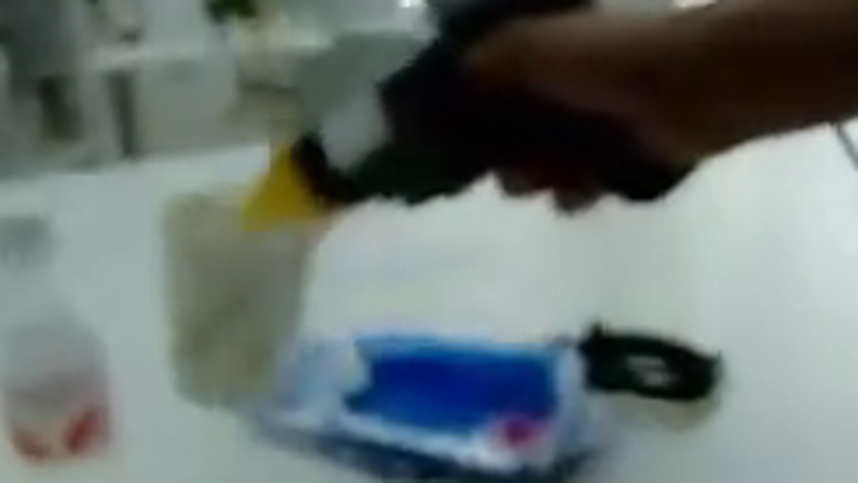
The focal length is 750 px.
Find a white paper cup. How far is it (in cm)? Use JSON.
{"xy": [236, 278], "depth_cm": 31.1}
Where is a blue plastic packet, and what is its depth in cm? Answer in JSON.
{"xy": [407, 407], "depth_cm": 43.7}
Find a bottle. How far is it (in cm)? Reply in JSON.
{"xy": [50, 372], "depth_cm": 28.9}
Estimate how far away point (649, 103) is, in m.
0.25
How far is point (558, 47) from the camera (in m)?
0.26
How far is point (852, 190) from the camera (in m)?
1.04
